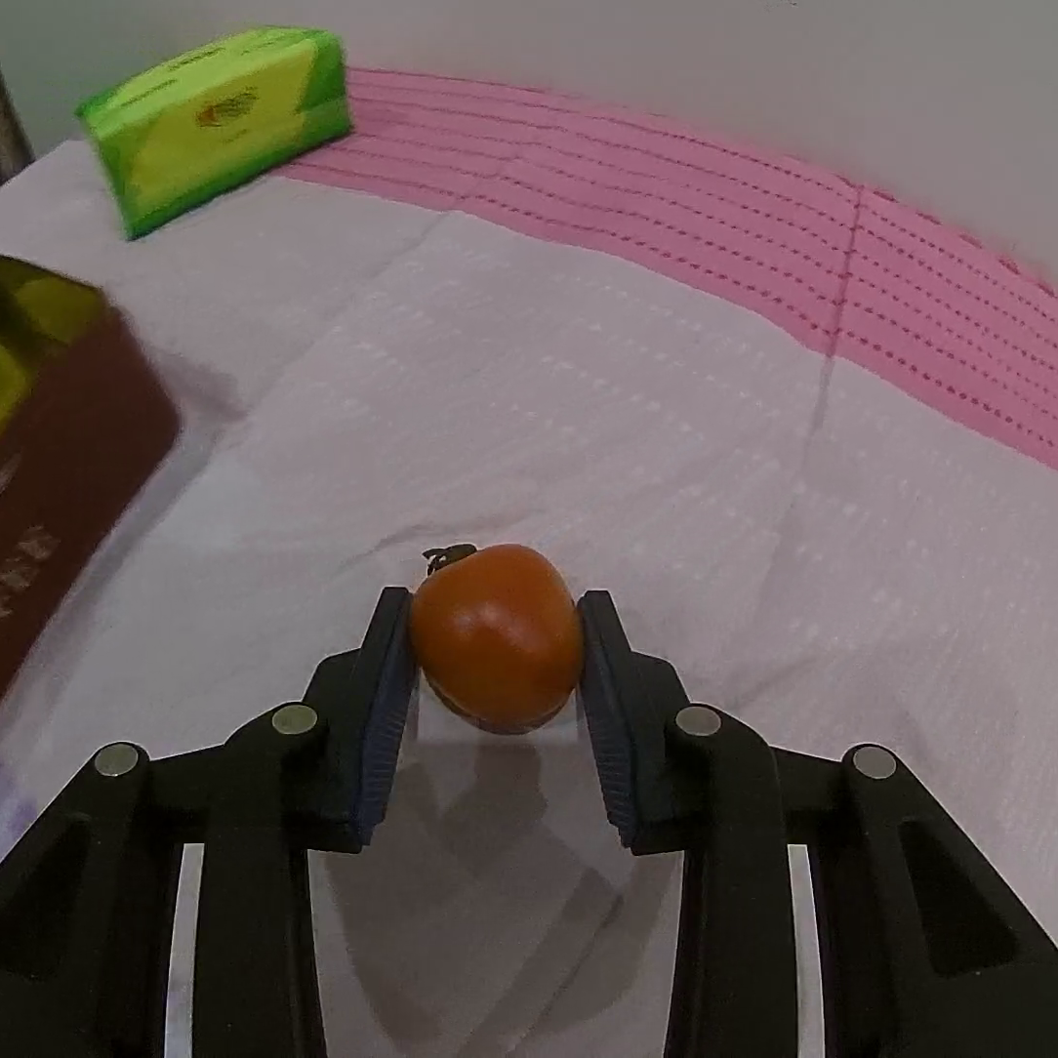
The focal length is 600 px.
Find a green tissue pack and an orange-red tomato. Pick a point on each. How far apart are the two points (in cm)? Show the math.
Green tissue pack: at (232, 108), depth ~ 23.4 cm
Orange-red tomato: at (492, 624), depth ~ 10.1 cm
Difference across the image ~ 23.0 cm
Depth difference = 23.4 - 10.1 = 13.3 cm
Total distance = sqrt(difference across the image**2 + depth difference**2) = sqrt(23.0**2 + 13.3**2) = 26.6 cm
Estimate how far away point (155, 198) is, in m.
0.237
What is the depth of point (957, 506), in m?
0.142
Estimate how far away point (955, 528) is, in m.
0.139
